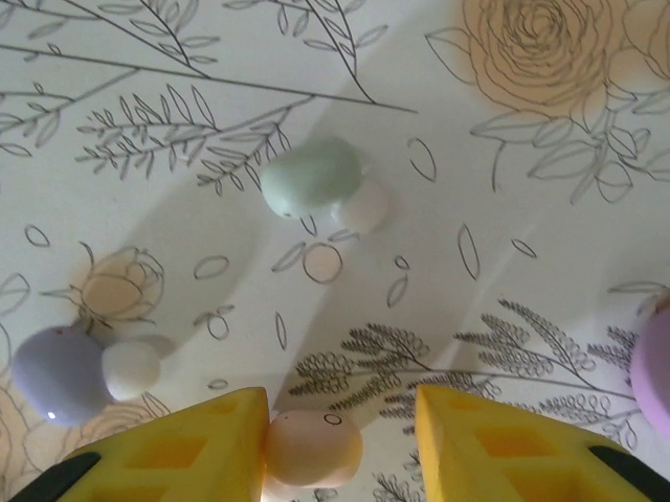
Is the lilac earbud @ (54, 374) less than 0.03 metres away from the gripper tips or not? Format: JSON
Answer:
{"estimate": false}
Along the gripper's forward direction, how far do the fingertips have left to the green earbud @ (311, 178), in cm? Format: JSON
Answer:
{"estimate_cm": 2.0}
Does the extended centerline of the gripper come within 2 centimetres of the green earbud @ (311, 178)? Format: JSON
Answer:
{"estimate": false}
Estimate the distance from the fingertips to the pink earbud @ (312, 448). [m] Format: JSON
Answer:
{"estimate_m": 0.012}
